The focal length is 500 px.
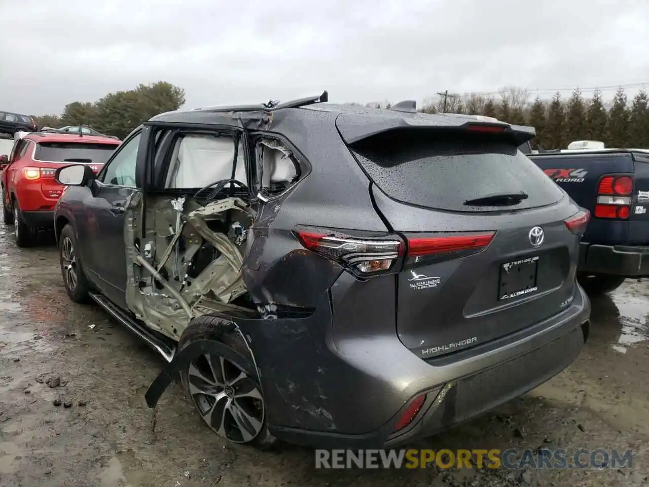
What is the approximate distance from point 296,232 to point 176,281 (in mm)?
1617

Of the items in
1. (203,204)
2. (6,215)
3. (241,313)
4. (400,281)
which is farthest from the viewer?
(6,215)

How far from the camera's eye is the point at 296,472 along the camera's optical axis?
2502 mm

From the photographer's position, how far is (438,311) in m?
2.05

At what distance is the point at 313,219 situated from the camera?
2100 mm

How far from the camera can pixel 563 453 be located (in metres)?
2.69

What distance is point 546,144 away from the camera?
142 feet

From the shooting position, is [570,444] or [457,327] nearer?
[457,327]

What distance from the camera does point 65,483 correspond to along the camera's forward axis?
7.84ft

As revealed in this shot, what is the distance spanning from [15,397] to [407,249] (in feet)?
9.12

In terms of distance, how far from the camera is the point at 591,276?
5.34m

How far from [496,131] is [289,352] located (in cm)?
148

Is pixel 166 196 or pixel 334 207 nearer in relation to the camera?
pixel 334 207

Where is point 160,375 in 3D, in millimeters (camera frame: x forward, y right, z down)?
(2750, -903, 726)

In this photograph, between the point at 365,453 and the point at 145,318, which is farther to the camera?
the point at 145,318

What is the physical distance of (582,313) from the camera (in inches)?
107

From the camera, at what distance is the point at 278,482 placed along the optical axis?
2.43 metres

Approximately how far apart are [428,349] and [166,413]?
182 centimetres

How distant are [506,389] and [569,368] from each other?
1.84m

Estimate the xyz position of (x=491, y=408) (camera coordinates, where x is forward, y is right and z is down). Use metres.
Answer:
(2.18, 0.73, 0.72)

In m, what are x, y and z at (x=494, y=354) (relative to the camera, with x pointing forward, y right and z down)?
(2.19, 0.75, 0.49)

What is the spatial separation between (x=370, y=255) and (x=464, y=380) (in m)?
0.67

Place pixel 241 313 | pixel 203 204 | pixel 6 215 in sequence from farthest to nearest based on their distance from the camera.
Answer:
pixel 6 215, pixel 203 204, pixel 241 313
